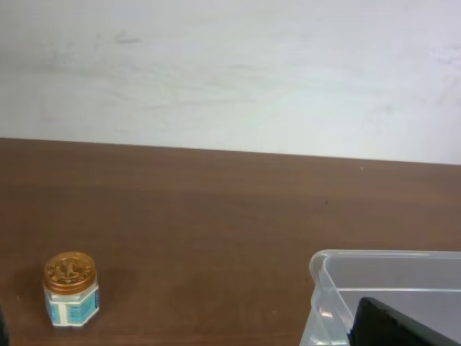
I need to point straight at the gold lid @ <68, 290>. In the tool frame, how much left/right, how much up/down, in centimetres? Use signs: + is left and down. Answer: [8.5, 11.0]
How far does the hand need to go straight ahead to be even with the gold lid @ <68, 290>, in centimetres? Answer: 13.6
